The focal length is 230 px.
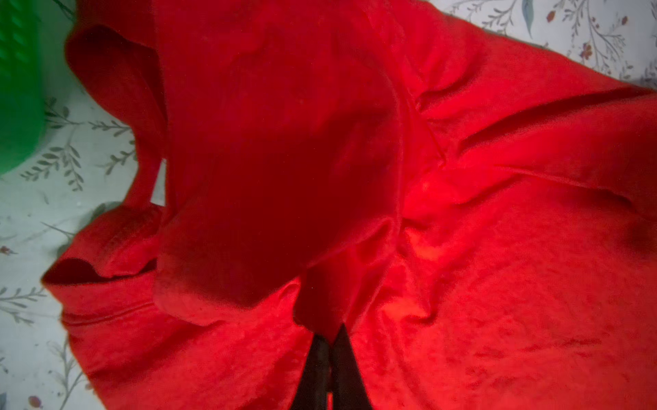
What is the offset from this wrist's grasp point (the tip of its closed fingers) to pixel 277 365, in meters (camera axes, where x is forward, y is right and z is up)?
(0.071, -0.036, -0.057)

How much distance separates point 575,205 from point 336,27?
255mm

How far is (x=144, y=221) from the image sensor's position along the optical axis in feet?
0.434

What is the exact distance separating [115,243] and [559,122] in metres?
0.311

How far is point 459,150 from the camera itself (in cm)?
16.8

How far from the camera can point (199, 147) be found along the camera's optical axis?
0.125 meters

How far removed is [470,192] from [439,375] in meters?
0.146

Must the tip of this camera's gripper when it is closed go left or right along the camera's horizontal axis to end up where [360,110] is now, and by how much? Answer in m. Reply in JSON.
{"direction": "right", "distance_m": 0.019}

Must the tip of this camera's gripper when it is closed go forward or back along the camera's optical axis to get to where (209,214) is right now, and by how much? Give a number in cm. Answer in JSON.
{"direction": "forward", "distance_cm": 2.5}

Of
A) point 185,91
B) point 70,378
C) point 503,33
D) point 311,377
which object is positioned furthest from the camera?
point 503,33

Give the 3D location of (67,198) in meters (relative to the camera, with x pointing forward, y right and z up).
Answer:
(0.134, -0.153, 0.004)

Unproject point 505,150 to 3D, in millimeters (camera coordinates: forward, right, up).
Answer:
(176, 135, 39)

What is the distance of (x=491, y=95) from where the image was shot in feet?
0.550

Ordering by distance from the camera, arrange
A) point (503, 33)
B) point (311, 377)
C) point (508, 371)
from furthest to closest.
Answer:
point (508, 371) → point (503, 33) → point (311, 377)

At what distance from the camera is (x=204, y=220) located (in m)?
0.119

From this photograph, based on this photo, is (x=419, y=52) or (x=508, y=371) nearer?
(x=419, y=52)

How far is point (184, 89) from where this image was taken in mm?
120

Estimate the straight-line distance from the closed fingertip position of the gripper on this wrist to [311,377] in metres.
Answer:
0.028

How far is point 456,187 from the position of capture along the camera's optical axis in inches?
7.14

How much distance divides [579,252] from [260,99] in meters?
0.306

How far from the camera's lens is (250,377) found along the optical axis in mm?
162

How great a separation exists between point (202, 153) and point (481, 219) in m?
0.208

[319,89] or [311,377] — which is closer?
[311,377]

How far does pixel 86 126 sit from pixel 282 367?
0.619 ft

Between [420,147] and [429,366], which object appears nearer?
[420,147]

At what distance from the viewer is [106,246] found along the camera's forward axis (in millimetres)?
128

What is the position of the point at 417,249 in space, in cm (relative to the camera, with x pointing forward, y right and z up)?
(17.4, 6.7, -3.1)
